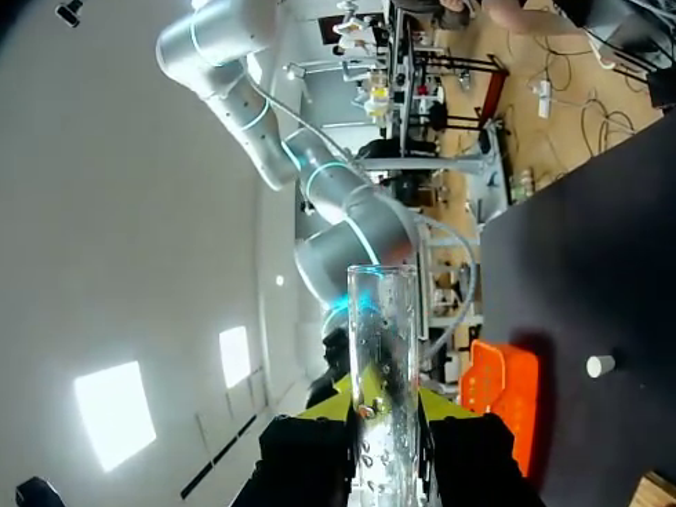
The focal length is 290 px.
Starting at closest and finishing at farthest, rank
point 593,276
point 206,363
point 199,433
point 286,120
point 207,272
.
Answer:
1. point 593,276
2. point 199,433
3. point 206,363
4. point 207,272
5. point 286,120

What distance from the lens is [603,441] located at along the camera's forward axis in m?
0.160

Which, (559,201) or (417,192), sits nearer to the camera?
(559,201)

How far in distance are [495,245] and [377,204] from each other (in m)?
0.273

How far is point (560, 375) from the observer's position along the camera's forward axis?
27.3 centimetres

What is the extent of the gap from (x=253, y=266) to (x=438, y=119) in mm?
3152

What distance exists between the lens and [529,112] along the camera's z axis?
1416 mm

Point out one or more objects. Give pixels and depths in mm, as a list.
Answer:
- tube (384, 316): 101 mm

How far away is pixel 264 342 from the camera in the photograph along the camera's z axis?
3.769 metres

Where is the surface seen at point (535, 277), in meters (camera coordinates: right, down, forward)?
(0.290, 0.031, 0.361)

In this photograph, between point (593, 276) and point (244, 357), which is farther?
point (244, 357)

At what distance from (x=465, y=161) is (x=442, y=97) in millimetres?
2043

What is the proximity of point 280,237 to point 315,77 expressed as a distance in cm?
388.4

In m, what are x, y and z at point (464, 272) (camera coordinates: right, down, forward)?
(1.003, 0.140, 2.187)

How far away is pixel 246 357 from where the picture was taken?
10.787 ft

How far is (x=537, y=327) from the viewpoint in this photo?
0.350m

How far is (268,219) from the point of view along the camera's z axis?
4298 millimetres

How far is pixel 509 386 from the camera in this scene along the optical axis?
0.322 m
